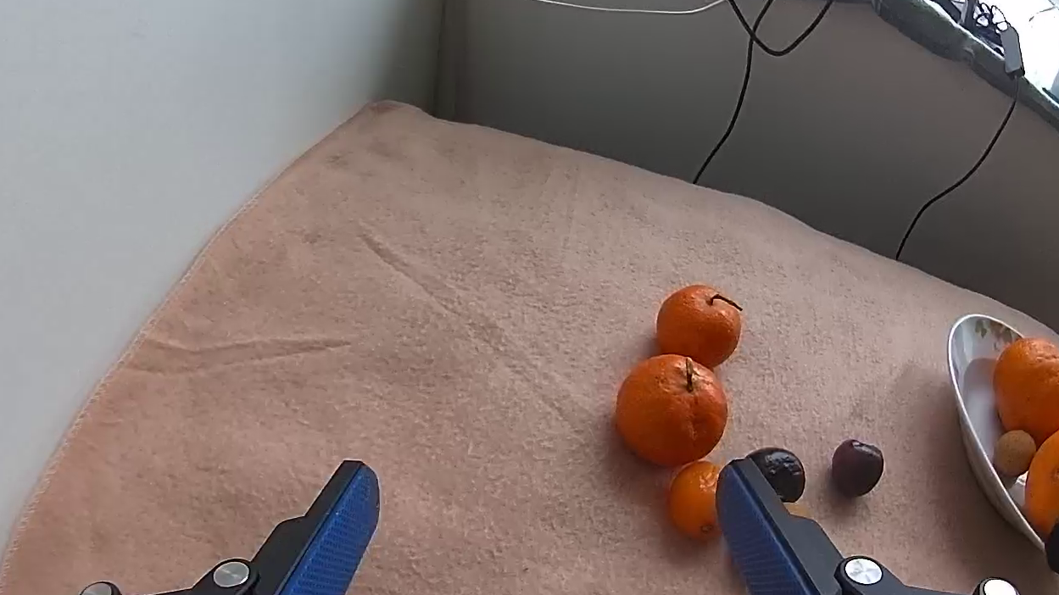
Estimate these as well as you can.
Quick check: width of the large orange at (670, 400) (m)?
0.041 m
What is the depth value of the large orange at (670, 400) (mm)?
174 mm
